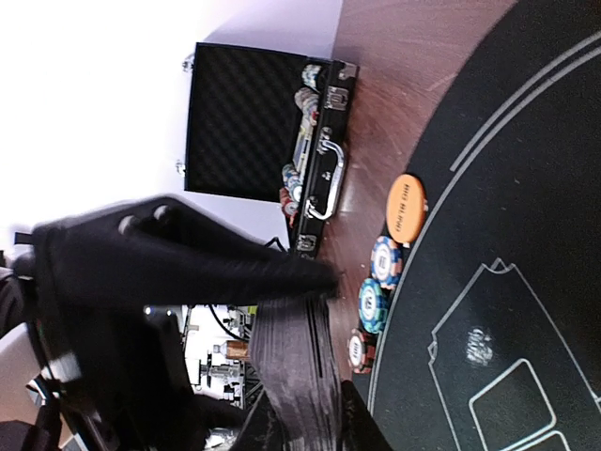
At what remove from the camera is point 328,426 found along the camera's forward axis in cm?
6.5

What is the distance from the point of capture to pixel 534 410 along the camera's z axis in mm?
90

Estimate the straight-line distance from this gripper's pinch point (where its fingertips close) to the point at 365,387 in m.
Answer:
0.19

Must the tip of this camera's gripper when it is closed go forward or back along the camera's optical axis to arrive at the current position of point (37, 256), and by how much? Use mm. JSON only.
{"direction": "back", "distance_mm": 23}

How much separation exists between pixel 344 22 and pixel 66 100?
0.58 meters

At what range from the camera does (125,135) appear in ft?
1.91

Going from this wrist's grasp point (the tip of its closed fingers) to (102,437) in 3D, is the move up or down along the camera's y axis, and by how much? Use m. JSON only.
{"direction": "down", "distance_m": 0.033}

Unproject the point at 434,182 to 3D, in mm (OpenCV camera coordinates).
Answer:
(81, -25, 188)

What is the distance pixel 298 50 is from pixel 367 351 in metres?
0.52

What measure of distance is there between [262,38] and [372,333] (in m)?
0.52

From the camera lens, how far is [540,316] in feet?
0.33

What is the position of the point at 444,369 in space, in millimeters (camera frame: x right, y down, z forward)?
(79, 83, 155)

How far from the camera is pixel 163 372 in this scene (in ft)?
0.42

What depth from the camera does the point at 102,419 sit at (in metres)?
0.09

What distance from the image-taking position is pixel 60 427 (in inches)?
3.06

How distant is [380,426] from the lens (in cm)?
21.4

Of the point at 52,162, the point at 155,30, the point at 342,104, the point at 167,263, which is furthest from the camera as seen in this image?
the point at 52,162

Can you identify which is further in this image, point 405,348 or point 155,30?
point 155,30

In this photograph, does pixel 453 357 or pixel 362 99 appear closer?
pixel 453 357

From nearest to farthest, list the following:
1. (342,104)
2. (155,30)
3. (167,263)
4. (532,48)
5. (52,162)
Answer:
(167,263), (532,48), (342,104), (155,30), (52,162)

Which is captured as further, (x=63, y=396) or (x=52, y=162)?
(x=52, y=162)

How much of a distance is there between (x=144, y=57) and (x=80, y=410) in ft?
2.01

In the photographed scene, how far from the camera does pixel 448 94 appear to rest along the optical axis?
174 mm

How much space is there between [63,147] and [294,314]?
2.473 feet

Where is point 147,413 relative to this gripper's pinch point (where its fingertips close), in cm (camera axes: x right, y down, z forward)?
(-7.4, 3.3, 2.4)

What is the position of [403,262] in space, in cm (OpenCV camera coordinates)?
(7.0, 2.9, 21.9)

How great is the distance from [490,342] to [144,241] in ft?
0.48
